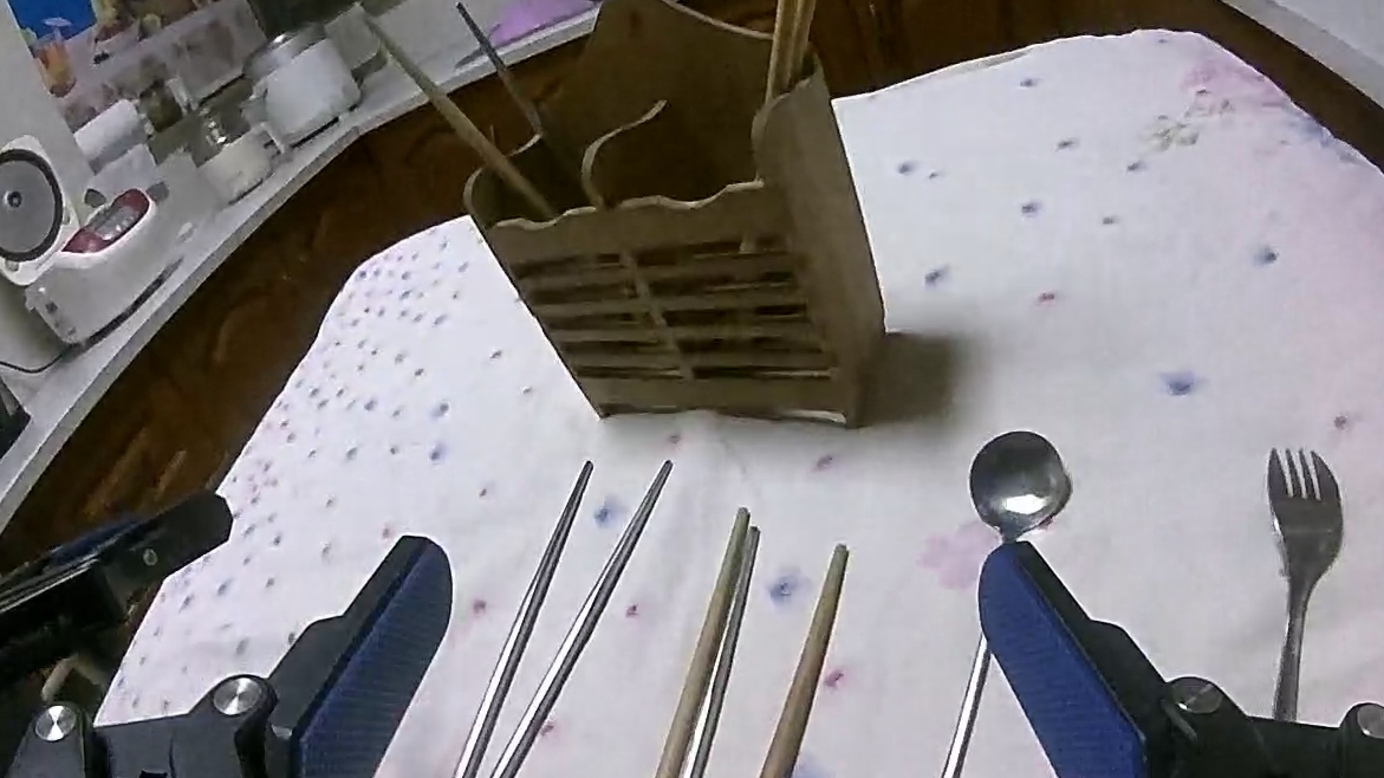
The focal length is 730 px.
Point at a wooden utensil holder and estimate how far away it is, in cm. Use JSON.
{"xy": [705, 272], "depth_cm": 27.6}
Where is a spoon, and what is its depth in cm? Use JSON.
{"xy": [1020, 480], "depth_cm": 23.5}
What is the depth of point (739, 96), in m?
0.289
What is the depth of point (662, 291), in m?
0.295
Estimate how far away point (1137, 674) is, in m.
0.072
